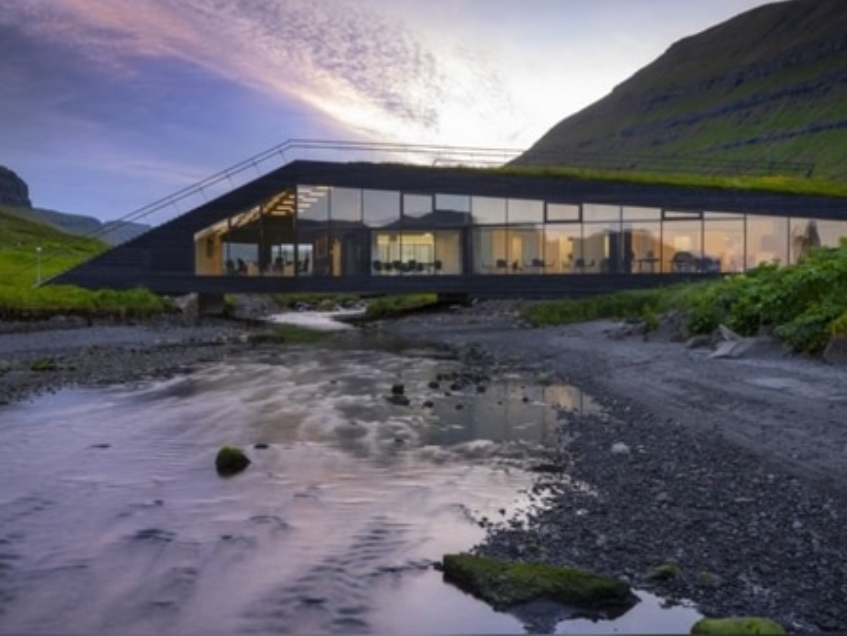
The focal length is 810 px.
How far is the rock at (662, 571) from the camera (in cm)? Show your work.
Endpoints: (646, 573), (678, 570)
Real size ≈ 29.5 cm
Size in pixels = √((678 − 646)² + (573 − 570)²) = 32 px
Distance from the camera = focal length × real size ÷ size in pixels = 810 × 29.5 ÷ 32 = 746.7 cm
